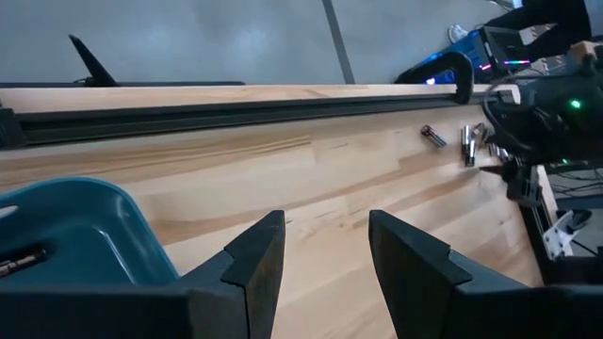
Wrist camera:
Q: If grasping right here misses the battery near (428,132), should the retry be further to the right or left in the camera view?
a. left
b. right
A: b
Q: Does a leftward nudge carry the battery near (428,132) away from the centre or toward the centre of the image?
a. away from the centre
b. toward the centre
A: b
